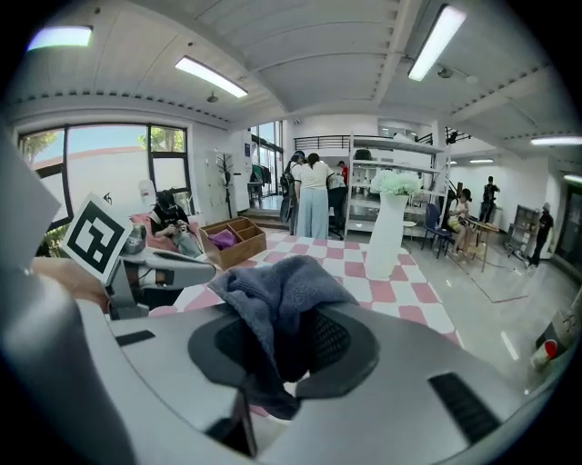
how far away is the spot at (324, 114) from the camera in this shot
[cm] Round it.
approximately 253cm

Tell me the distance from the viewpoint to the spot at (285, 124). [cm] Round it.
approximately 596cm

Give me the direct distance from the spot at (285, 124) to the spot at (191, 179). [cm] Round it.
approximately 554cm

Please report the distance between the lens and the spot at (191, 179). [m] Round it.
approximately 2.84m

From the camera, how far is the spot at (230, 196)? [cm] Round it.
approximately 332cm

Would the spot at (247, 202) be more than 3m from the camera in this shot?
yes

